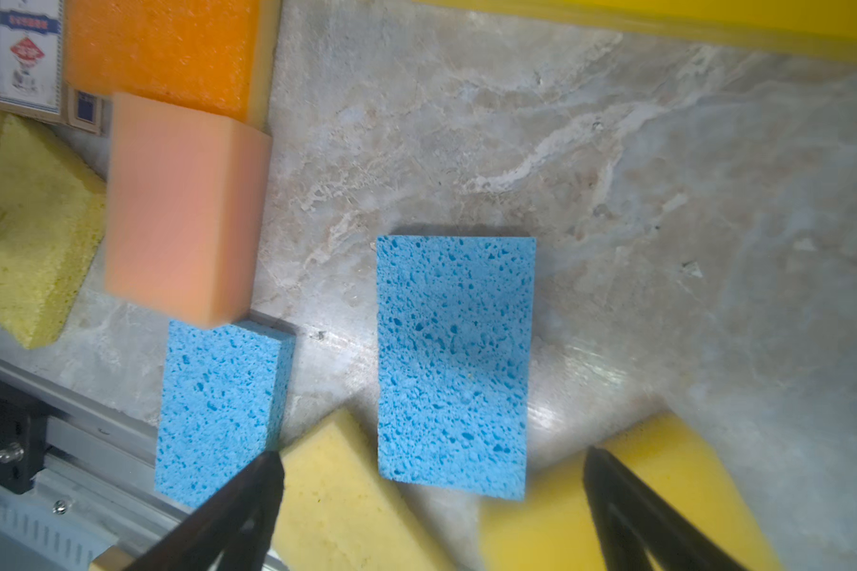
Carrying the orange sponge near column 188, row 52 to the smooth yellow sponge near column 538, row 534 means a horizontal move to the right in the frame.
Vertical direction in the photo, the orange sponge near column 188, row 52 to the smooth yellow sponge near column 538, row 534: down.
